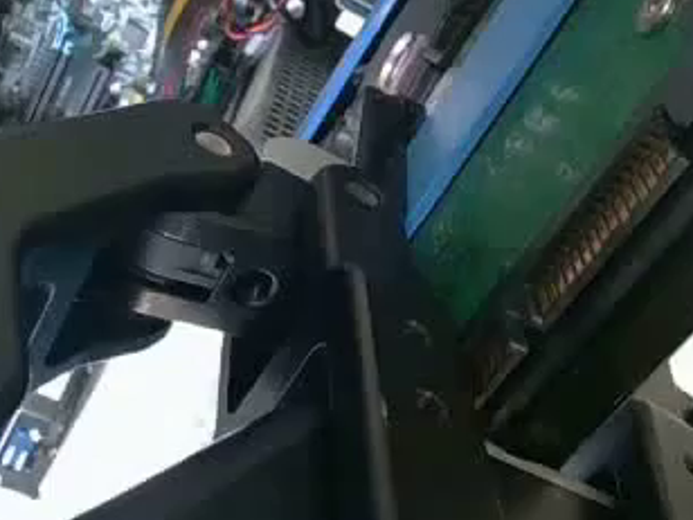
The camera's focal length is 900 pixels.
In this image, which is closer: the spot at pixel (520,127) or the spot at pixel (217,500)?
The spot at pixel (520,127) and the spot at pixel (217,500) differ in depth, and the closer of them is the spot at pixel (217,500).
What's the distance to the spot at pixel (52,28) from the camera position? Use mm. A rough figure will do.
Relative to the camera, the spot at pixel (52,28) sits at a depth of 436 mm.
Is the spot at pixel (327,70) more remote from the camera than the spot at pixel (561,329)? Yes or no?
Yes.
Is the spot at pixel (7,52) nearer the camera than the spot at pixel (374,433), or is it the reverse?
For the spot at pixel (7,52) versus the spot at pixel (374,433), closer to the camera is the spot at pixel (374,433).
